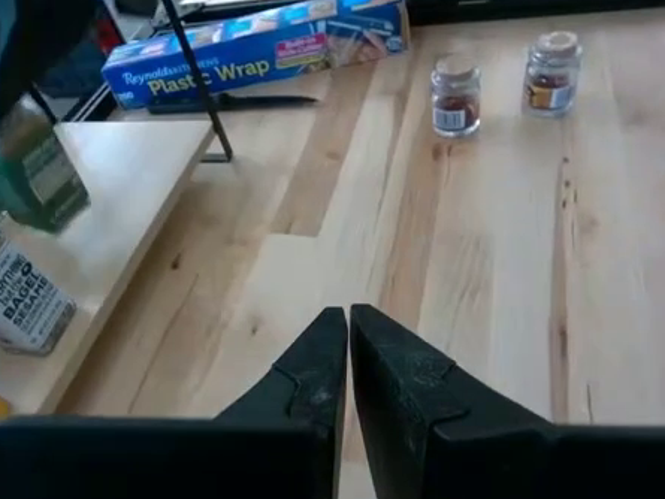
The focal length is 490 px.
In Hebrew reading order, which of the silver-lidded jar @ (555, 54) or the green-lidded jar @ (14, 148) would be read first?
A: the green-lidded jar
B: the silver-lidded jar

B

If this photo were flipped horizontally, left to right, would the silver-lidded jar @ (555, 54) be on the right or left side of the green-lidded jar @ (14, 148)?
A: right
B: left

B

